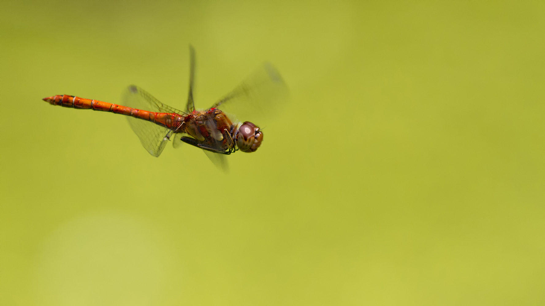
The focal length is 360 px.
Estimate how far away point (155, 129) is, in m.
0.066
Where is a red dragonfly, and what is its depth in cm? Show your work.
Location: (193, 120)
Edge pixels: (44, 100), (273, 111)
Apparent span = √((273 - 44)² + (111 - 100)²) = 229 px
Actual span ≈ 4.1 cm
Distance = focal length · actual span / apparent span = 360 · 4.1 / 229 = 6.4 cm
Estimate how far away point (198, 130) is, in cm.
6.5
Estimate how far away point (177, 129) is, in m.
0.067
